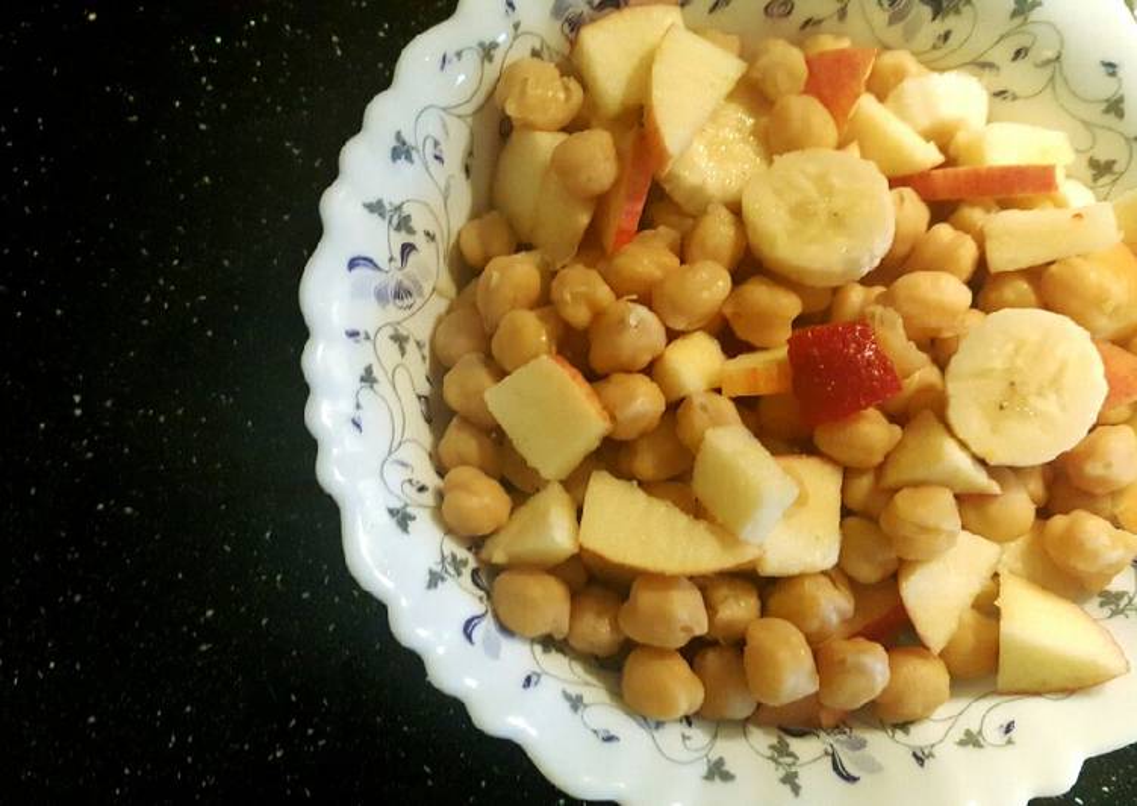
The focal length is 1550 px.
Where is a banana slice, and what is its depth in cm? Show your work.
Position in the image: (1024, 387)
Endpoints: (965, 441), (1086, 332)
Apparent size = √((1086 - 965)² + (441 - 332)²) = 163 px
Physical size ≈ 2.8 cm
Distance = focal length × physical size / apparent size = 1550 × 2.8 / 163 = 26.6 cm
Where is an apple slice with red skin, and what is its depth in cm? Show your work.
Position in the image: (981, 182)
Endpoints: (890, 185), (1057, 179)
Apparent size = √((1057 - 890)² + (185 - 179)²) = 167 px
Physical size ≈ 3.0 cm
Distance = focal length × physical size / apparent size = 1550 × 3.0 / 167 = 27.8 cm
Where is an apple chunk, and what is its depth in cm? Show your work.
Position in the image: (654, 532)
Endpoints: (585, 509), (750, 562)
Apparent size = √((750 - 585)² + (562 - 509)²) = 173 px
Physical size ≈ 2.9 cm
Distance = focal length × physical size / apparent size = 1550 × 2.9 / 173 = 26.0 cm
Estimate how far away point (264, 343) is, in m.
0.306
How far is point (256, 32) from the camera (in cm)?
32.5
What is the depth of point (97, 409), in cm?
30.6
